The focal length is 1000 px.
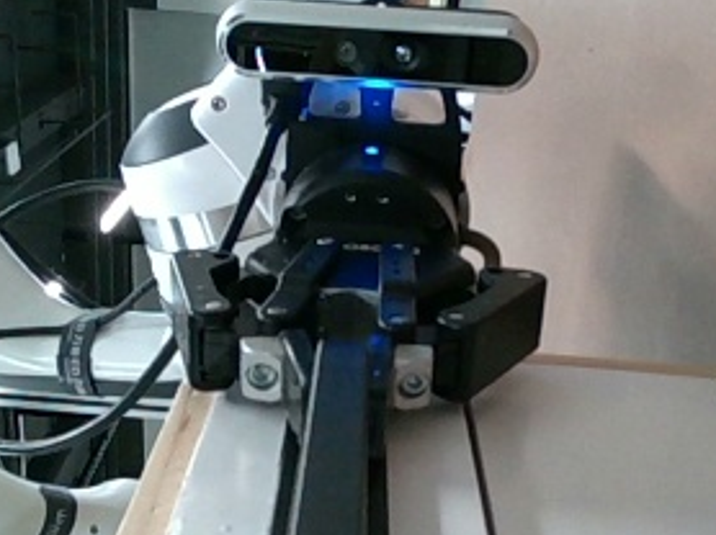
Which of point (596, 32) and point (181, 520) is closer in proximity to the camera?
point (181, 520)

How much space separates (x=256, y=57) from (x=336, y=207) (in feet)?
0.19

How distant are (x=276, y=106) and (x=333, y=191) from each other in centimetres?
4.3

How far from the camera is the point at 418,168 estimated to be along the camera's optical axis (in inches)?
13.09

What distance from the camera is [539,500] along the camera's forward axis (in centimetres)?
25.9

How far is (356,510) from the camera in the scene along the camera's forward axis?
188mm

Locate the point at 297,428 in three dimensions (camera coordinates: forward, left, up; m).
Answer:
(0.273, 0.016, -0.044)

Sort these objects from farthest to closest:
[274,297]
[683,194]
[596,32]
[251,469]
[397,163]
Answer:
[596,32], [683,194], [397,163], [274,297], [251,469]

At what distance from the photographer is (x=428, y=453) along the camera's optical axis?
27.9cm

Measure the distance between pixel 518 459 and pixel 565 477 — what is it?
0.01m

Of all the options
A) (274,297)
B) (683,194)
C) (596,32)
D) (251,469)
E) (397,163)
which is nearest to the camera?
(251,469)

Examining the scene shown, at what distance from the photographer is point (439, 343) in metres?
0.29

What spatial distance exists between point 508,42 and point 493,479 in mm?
145

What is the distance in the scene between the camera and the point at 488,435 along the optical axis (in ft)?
0.96

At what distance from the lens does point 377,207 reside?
0.32 m

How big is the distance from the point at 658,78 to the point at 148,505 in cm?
37.3

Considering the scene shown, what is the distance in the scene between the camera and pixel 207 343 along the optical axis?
0.969 feet

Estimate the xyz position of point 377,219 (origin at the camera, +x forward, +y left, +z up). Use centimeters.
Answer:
(32.0, -0.6, 1.5)

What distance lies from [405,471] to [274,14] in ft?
0.52

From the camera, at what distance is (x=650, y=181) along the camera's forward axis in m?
0.52

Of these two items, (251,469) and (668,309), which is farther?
(668,309)

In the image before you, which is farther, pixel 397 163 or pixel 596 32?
pixel 596 32

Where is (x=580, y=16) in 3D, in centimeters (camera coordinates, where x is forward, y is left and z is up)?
(72.0, -16.1, 18.0)
